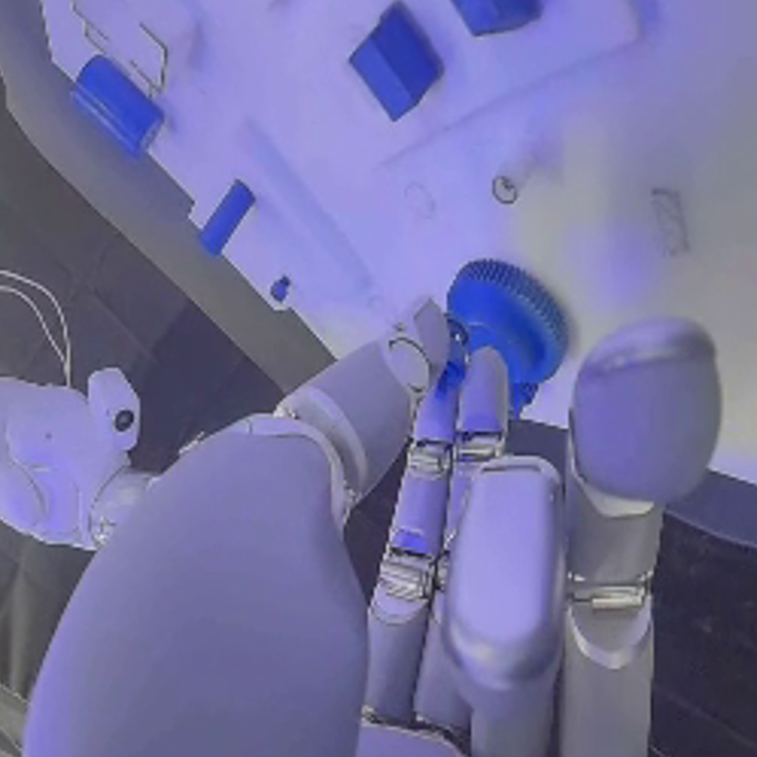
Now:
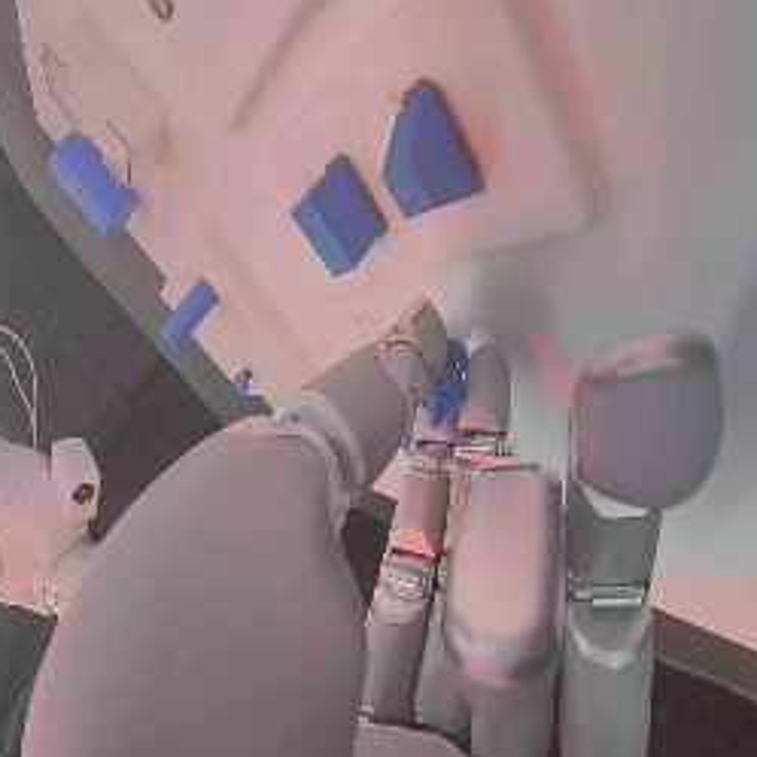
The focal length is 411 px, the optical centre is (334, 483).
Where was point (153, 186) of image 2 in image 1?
[183, 95]
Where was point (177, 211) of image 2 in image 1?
[210, 114]
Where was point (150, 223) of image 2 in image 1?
[179, 138]
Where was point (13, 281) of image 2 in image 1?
[31, 246]
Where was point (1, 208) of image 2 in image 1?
[12, 177]
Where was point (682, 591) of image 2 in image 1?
[742, 444]
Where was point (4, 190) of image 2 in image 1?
[14, 158]
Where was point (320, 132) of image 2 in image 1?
out of view
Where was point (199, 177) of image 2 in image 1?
[235, 70]
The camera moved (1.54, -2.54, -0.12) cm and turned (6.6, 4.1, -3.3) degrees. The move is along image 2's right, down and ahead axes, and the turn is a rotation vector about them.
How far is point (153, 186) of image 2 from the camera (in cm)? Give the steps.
Match in image 1: (183, 95)
Lens distortion: too large to triangulate
Estimated depth ≈ 21.7 cm
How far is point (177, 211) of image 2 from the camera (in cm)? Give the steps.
Match in image 1: (210, 114)
Lens distortion: too large to triangulate
Estimated depth ≈ 21.7 cm
